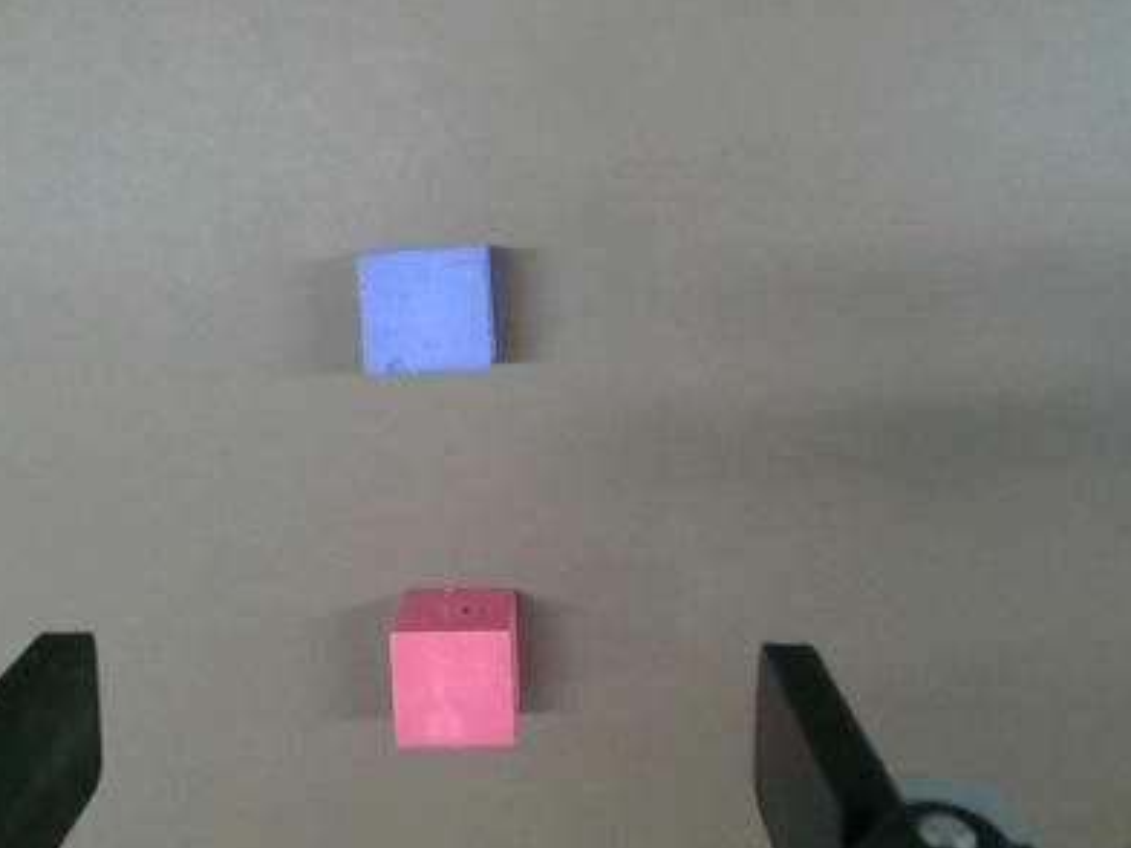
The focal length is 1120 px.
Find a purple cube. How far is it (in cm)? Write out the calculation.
Position in the image: (425, 310)
Opposite edges: (358, 314), (493, 306)
Size in the image = √((493 - 358)² + (314 - 306)²) = 135 px
True size ≈ 6.5 cm
Depth = focal length × true size / size in the image = 1120 × 6.5 / 135 = 53.9 cm
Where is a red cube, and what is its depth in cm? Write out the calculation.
Position in the image: (454, 670)
Opposite edges: (452, 589), (452, 748)
Size in the image = 748 - 589 = 159 px
True size ≈ 7.9 cm
Depth = focal length × true size / size in the image = 1120 × 7.9 / 159 = 55.6 cm
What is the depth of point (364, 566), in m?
0.61
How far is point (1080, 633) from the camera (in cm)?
59.3
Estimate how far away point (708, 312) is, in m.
0.59
